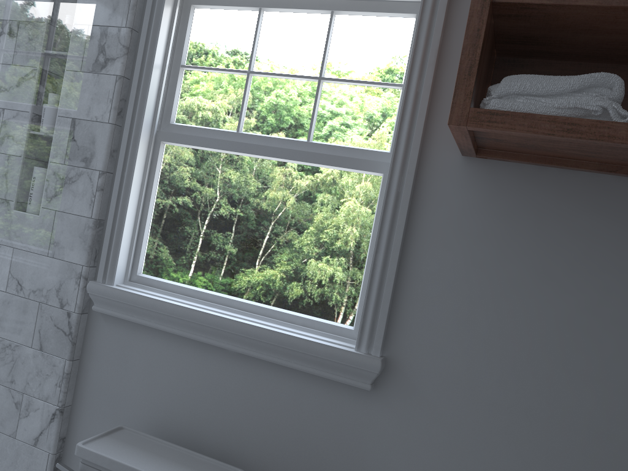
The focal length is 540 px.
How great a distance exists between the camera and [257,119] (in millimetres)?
14452

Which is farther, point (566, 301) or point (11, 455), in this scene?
point (11, 455)

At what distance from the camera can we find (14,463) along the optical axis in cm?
372

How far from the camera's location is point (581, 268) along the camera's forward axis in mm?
1351

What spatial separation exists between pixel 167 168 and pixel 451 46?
43.3ft

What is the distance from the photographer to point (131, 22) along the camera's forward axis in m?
1.81

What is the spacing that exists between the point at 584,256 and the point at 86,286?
1.52 meters

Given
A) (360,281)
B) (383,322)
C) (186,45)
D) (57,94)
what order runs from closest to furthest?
(383,322)
(186,45)
(57,94)
(360,281)

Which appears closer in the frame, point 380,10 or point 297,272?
point 380,10

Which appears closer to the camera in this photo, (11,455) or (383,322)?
(383,322)

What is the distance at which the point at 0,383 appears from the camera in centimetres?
378

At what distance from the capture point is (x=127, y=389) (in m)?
1.80

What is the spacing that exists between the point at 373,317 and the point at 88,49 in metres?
4.67

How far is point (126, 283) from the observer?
184cm

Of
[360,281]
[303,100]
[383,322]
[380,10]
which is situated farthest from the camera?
[303,100]

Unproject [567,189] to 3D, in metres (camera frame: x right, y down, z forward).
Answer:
(0.64, -0.12, 1.37)

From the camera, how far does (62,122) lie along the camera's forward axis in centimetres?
475

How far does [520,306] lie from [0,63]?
4.80 metres

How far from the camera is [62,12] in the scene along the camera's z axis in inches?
199

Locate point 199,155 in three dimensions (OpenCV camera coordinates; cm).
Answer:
(-297, -208, 1412)

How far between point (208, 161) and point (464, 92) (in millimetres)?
13474

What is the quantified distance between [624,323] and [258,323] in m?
0.97

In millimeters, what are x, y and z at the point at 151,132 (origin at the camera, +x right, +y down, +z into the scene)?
(-548, -347, 1837)
